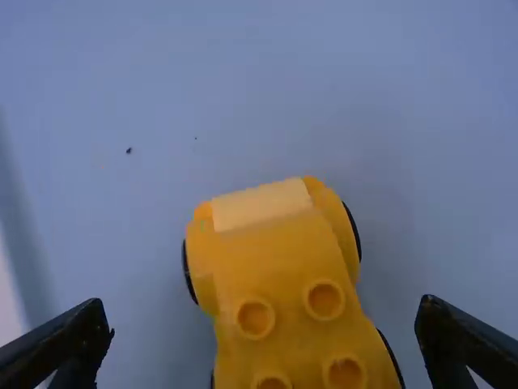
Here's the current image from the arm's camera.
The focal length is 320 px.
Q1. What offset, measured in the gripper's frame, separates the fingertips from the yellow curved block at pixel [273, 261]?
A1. 0.3 cm right; 2.4 cm up; 0.6 cm back

